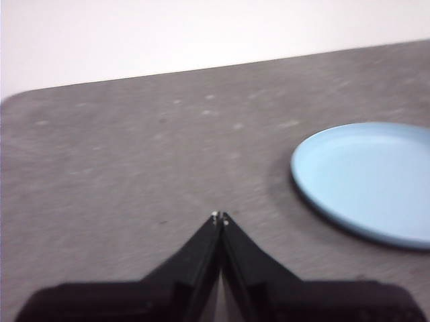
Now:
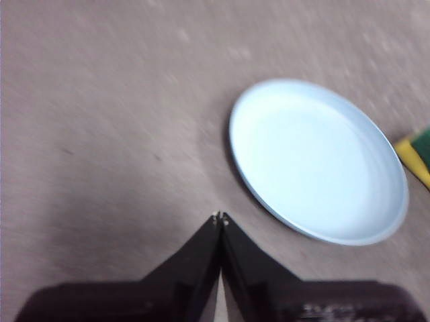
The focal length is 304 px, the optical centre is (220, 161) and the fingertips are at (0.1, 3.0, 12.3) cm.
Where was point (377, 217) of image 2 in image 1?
out of view
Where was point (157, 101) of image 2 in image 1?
[226, 173]
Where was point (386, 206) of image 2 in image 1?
out of view
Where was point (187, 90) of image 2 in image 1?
[250, 160]
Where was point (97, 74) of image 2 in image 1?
[177, 166]
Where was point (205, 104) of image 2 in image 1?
[268, 165]
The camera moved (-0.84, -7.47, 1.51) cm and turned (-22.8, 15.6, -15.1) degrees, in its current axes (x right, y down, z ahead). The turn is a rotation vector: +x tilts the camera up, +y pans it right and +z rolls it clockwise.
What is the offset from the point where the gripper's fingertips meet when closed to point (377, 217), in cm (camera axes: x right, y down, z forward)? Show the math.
Match in image 1: out of view, so can't triangulate
Estimated depth ≈ 30.8 cm
Right of the camera = (x - centre x) × depth / focal length = (377 - 220) × 30.8 / 304 = 15.9 cm
Down from the camera = (y - centre y) × depth / focal length = (217 - 161) × 30.8 / 304 = 5.7 cm
Offset = (right, down, depth) - fingertips = (15.9, 5.7, 30.8) - (0.1, 3.0, 12.3) = (15.8, 2.7, 18.5) cm
Would closing now pinch that exact spot? no
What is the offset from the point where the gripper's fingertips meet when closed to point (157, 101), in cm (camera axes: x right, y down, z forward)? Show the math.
Match in image 1: (226, 173)
Lens distortion: small
Corrected for the turn = (226, 173) rotated by (22.8, -15.6, 15.1) degrees = (152, 35)
Parallax in y = 35 - 101 = -66 px
Pixels from centre = 35 - 161 = -126 px
Depth = (focal length × move down - pixels from centre × move ahead) / parallax = (304 × (-7.47) - (-126) × 1.51) / (-66) = (-2270.88 - (-190.26)) / (-66) = -2080.62 / (-66) = 31.5 cm
Right of the camera = (x - centre x) × depth / focal length = (157 - 220) × 31.5 / 304 = -6.5 cm
Down from the camera = (y - centre y) × depth / focal length = (101 - 161) × 31.5 / 304 = -6.2 cm
Offset = (right, down, depth) - fingertips = (-6.5, -6.2, 31.5) - (0.1, 3.0, 12.3) = (-6.6, -9.2, 19.2) cm
Would closing now pinch that exact spot? no
